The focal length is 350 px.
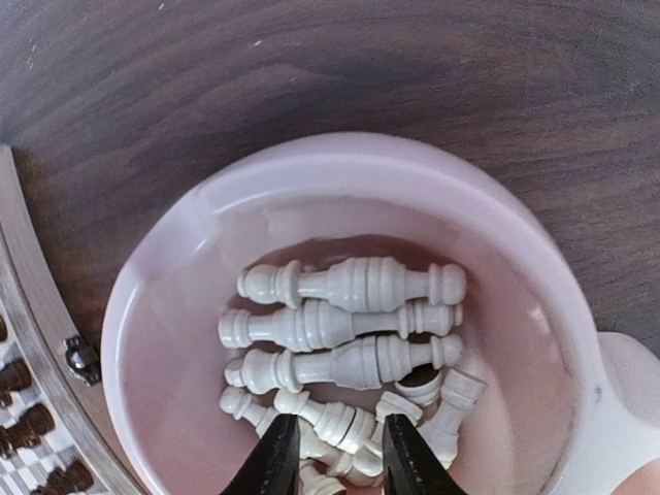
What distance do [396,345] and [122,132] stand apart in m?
0.142

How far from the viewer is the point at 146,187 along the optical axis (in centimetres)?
13.0

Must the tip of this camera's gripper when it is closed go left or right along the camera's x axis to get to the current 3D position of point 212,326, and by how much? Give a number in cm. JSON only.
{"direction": "left", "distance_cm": 4.3}

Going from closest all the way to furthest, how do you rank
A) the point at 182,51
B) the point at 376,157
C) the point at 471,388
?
1. the point at 376,157
2. the point at 471,388
3. the point at 182,51

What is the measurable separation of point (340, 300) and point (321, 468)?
0.238ft

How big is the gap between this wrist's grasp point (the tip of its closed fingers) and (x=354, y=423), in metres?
0.018

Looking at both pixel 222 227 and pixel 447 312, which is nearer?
pixel 222 227

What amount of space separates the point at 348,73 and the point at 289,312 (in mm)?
85

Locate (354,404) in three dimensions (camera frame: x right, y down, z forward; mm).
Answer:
(7, 56, 114)

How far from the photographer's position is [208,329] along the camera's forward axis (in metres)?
0.109

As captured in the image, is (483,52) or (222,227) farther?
(483,52)

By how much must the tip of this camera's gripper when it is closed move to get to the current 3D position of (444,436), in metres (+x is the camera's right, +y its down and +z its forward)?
(0.033, 0.005, 0.002)

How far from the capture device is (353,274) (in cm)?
9.7

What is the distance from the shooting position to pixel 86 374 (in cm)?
13.2

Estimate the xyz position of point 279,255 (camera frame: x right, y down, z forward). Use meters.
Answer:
(-0.017, 0.003, 0.107)

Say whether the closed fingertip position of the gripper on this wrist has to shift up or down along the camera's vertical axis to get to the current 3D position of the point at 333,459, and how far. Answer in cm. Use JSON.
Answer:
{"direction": "down", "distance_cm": 2.5}

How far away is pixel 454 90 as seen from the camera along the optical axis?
110 mm

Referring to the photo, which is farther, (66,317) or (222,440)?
(66,317)

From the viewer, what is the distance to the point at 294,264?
0.104m

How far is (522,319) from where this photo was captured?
0.076m

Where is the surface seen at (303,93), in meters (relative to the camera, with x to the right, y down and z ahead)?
(-0.011, -0.054, 0.117)

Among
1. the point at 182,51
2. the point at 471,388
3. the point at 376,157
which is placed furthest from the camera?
the point at 182,51

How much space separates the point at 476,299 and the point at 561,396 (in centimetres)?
3.8

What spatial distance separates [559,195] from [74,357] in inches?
8.51

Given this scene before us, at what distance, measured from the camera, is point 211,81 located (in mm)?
122

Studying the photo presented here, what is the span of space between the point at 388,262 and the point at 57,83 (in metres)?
0.196

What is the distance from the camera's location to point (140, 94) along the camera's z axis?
127 millimetres
